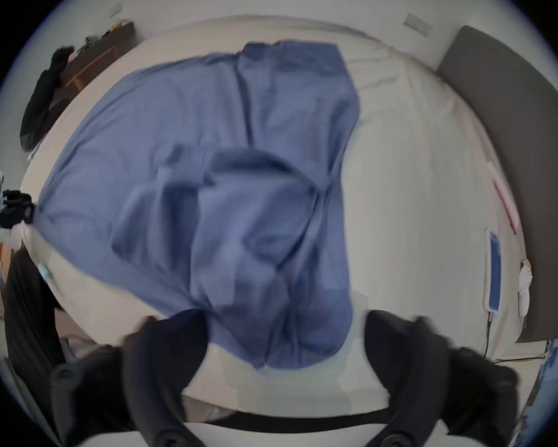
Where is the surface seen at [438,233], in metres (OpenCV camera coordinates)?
(0.234, 0.012, 0.197)

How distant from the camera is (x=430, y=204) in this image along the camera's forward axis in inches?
8.06

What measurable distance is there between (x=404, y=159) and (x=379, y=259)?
0.158 metres

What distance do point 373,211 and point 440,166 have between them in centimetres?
19.2

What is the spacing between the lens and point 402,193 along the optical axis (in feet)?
0.676

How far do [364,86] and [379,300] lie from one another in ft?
1.251

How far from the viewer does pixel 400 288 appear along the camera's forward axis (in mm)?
186

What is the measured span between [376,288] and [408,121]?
30.8 cm

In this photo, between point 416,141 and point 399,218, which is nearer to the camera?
point 399,218

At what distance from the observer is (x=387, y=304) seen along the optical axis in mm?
183

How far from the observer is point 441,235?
19.7 cm

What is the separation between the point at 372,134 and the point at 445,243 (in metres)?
0.199

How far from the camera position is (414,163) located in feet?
0.712

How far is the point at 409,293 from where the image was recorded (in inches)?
7.27

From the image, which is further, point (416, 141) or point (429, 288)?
point (416, 141)

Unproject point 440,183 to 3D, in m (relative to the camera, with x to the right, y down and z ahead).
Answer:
(0.262, -0.071, 0.213)

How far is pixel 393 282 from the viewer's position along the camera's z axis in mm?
187

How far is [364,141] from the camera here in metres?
0.219

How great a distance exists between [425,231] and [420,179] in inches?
3.16

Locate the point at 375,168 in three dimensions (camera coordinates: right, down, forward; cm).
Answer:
(12.7, -7.4, 21.1)
